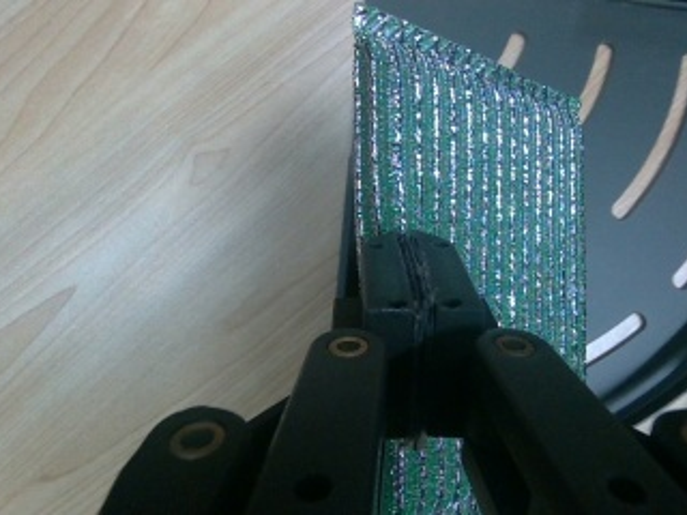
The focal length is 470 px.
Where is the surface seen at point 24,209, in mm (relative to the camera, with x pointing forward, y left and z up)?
(195, 130, 20)

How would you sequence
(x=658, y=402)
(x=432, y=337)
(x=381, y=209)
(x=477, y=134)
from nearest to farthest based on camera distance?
(x=432, y=337) < (x=381, y=209) < (x=477, y=134) < (x=658, y=402)

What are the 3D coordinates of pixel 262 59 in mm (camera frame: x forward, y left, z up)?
(203, 35, 86)

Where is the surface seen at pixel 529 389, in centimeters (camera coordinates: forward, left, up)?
(6.3, -2.6, -1.8)

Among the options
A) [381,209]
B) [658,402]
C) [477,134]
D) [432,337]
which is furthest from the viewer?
[658,402]

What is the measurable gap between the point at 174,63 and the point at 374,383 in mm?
186

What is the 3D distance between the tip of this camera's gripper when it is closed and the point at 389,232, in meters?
0.016

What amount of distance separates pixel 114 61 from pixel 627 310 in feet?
0.799

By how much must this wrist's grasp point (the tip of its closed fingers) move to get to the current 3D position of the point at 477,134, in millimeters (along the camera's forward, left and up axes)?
(29, -27, 46)

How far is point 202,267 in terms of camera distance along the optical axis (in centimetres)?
19.4

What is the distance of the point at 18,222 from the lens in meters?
0.194

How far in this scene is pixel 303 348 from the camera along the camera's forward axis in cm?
19.2

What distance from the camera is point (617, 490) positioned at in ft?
0.156

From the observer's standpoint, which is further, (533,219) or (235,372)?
(235,372)

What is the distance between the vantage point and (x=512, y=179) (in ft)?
0.491

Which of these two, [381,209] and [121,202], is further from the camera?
[121,202]

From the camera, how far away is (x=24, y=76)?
7.87 inches

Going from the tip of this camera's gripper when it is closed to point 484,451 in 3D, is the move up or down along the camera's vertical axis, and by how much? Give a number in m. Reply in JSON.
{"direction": "down", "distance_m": 0.024}

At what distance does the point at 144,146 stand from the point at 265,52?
6.5 centimetres

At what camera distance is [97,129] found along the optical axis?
19.8cm

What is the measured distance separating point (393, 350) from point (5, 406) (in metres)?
0.182

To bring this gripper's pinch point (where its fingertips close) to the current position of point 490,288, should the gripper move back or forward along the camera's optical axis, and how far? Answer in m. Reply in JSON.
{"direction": "forward", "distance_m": 0.031}

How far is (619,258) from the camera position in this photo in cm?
19.6

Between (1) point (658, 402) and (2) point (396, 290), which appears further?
(1) point (658, 402)

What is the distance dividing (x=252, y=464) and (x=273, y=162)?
0.154m

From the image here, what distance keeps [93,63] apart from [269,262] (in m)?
0.114

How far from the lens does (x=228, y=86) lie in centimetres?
20.1
